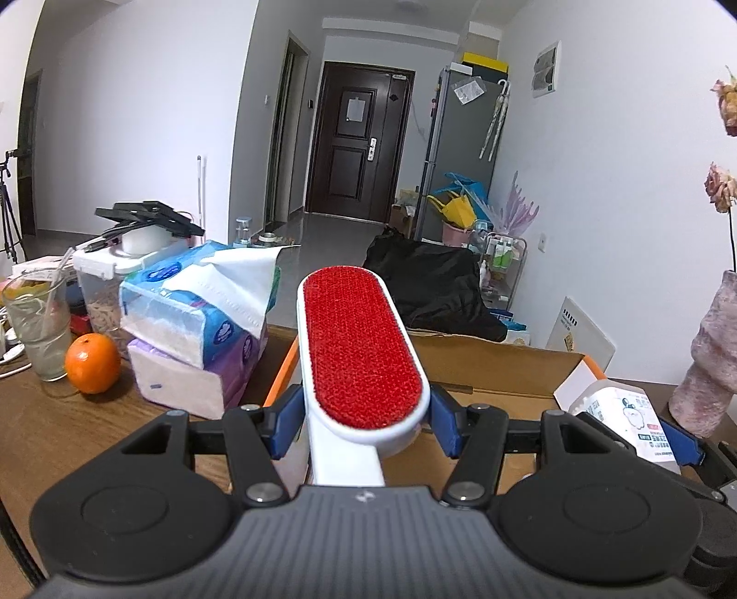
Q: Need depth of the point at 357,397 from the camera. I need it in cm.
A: 12.4cm
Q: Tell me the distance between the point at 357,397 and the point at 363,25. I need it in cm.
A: 466.0cm
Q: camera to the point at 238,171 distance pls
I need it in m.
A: 2.406m
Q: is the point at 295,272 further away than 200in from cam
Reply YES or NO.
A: NO
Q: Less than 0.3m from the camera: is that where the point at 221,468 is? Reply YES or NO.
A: YES
